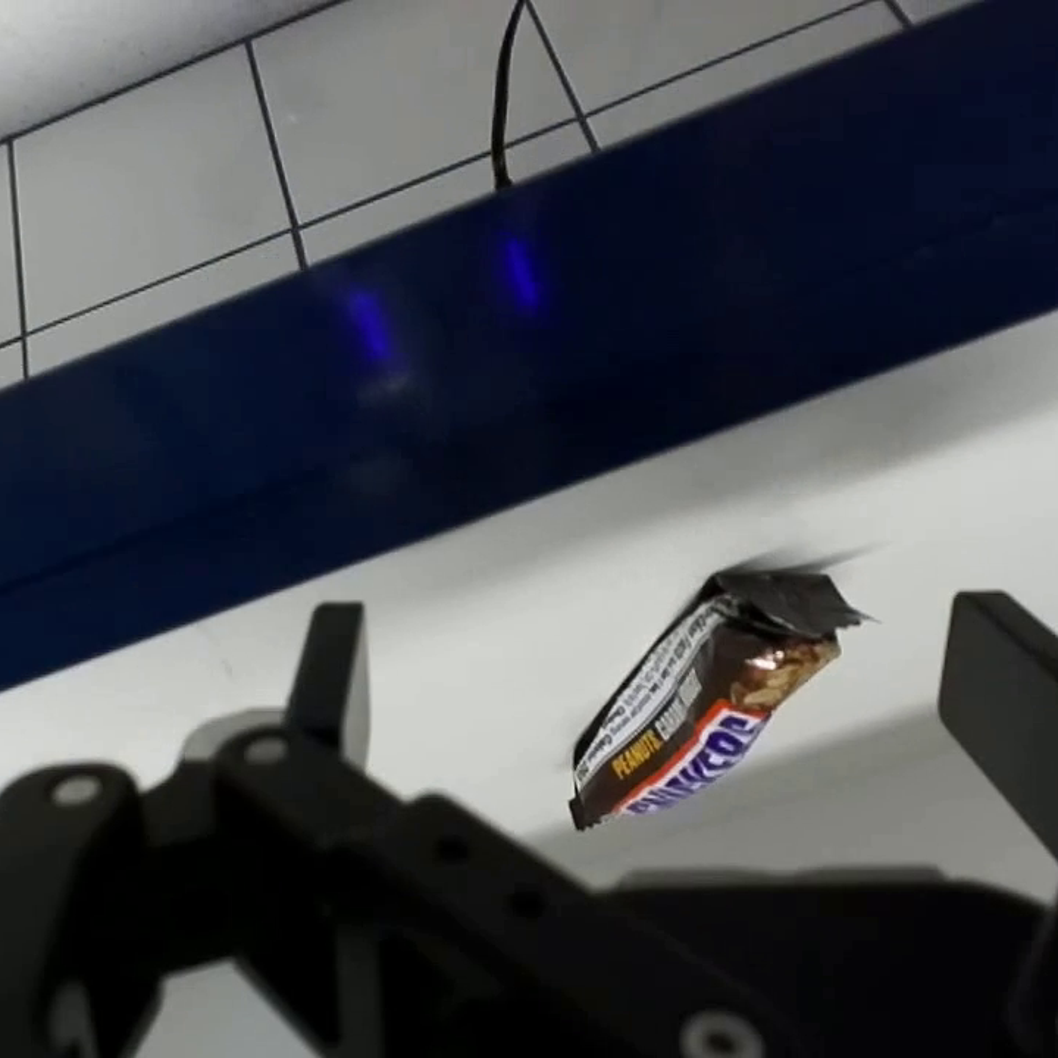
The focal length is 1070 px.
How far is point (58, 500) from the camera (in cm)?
22.0
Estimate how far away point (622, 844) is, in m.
0.473
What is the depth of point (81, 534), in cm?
21.5
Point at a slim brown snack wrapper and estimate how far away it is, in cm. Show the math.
Position in the image: (747, 644)
Opposite edges: (647, 651), (750, 746)
Size in the image = sqrt((750 - 647)^2 + (746 - 651)^2) = 140 px
Physical size: about 3.4 cm
Depth = focal length * physical size / size in the image = 1070 * 3.4 / 140 = 26.0 cm
